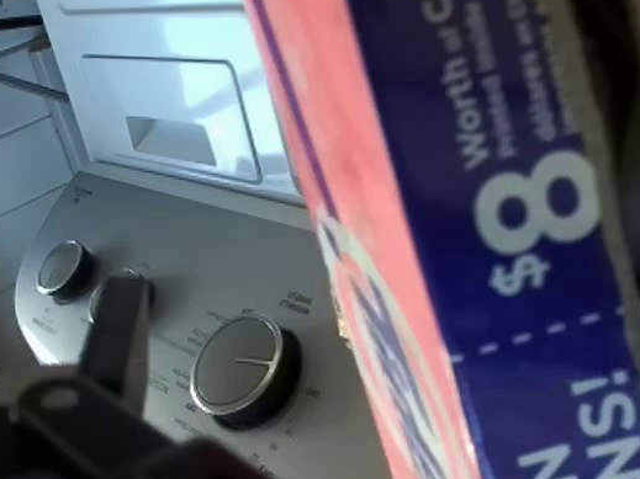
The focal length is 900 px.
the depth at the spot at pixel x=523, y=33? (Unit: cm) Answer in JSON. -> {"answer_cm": 13.0}
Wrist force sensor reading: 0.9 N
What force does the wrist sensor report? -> The wrist sensor reports a force of 0.9 N.
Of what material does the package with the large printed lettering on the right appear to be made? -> It appears to be made of printed cardboard.
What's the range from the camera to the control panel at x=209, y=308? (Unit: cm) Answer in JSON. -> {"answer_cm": 59.5}
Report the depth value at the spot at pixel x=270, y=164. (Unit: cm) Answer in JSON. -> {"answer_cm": 63.4}
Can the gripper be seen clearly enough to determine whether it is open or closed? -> No, this is unclear
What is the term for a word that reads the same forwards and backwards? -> A palindrome
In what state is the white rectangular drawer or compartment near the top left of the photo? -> The compartment appears to be shut.
